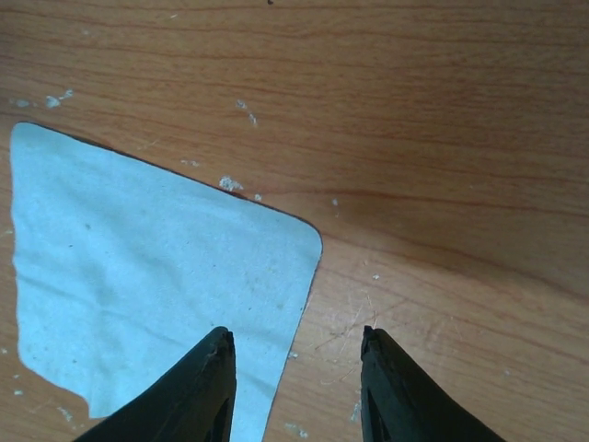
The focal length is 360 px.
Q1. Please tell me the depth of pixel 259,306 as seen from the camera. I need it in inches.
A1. 5.4 inches

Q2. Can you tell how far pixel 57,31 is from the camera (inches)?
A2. 5.2 inches

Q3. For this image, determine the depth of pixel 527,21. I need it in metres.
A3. 0.090 metres

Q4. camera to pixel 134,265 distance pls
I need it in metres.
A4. 0.150 metres

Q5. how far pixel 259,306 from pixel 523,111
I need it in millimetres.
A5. 106 millimetres

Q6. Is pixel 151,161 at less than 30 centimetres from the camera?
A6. Yes

